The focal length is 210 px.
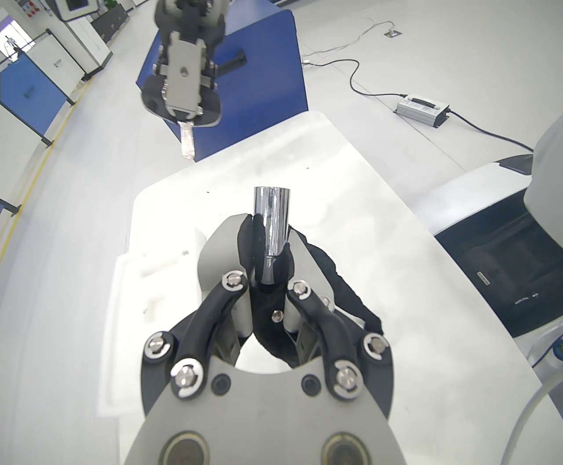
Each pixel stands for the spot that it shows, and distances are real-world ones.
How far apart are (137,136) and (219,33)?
2617mm

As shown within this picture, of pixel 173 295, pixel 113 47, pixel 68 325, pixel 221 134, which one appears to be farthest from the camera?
pixel 113 47

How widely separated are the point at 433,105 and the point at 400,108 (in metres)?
0.187

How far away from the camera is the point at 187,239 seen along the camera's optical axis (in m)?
0.436

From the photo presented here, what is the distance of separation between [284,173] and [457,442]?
511mm

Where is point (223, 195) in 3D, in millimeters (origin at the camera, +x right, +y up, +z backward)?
(-115, 102, -520)

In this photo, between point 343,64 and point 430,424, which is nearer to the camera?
point 430,424

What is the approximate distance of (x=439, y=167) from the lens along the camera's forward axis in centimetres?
105.9

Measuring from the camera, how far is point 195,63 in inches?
5.54

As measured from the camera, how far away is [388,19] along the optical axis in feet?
6.356

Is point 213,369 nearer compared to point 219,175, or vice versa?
point 213,369

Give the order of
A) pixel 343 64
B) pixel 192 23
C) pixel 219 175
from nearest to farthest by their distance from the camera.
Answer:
pixel 192 23
pixel 219 175
pixel 343 64

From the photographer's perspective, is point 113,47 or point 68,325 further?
point 113,47

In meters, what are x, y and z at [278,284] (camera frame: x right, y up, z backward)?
(0.005, -0.024, -0.109)

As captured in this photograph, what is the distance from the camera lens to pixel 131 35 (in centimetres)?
470.3

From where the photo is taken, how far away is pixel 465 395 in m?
0.229

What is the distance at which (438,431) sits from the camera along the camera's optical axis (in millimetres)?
221

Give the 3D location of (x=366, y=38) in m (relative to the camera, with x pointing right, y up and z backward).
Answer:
(0.916, 1.866, -1.862)

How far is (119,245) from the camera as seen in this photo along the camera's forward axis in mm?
1461

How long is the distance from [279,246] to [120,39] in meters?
7.999

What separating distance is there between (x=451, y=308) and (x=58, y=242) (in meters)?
2.536

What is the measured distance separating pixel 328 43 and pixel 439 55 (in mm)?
1063

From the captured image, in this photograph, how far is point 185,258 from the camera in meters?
0.416
